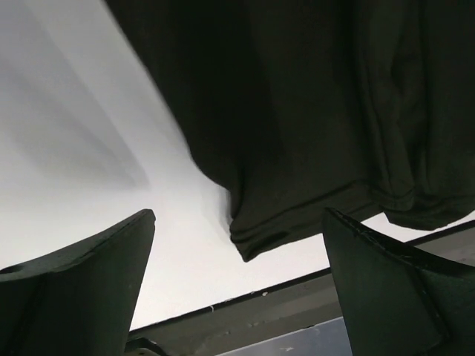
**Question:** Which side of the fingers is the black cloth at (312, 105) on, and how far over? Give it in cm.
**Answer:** 3.7cm to the right or so.

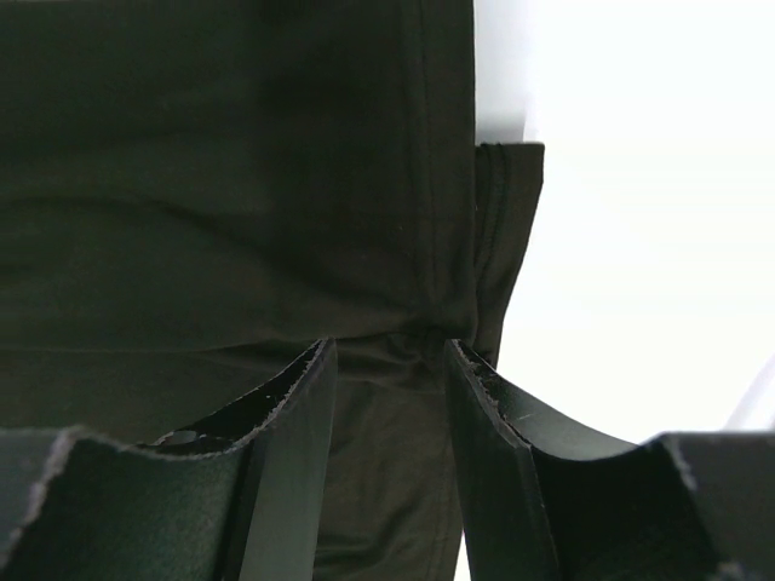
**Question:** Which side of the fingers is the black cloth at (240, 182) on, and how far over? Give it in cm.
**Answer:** 5.1cm to the left or so.

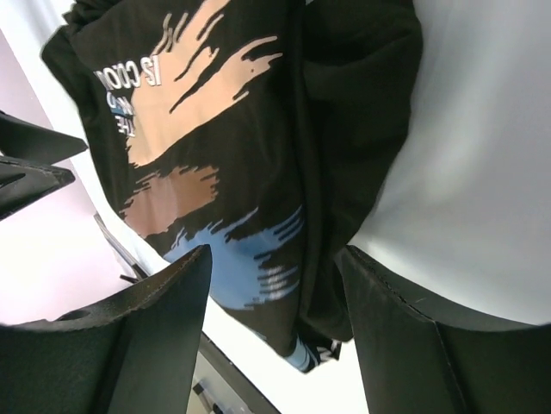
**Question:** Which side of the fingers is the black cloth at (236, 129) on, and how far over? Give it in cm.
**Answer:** 1.5cm to the left or so.

